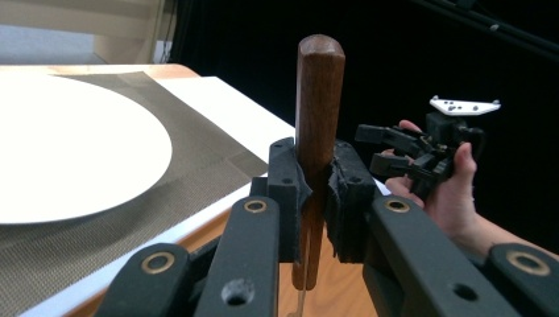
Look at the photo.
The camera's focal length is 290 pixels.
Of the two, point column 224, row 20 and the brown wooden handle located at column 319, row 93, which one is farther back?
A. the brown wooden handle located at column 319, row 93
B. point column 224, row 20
B.

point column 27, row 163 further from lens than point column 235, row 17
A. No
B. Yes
A.

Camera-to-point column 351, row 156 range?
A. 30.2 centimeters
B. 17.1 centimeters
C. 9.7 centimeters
C.

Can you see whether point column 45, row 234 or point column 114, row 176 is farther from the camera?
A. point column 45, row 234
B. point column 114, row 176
B.

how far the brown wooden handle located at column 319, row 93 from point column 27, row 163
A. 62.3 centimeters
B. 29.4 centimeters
B.

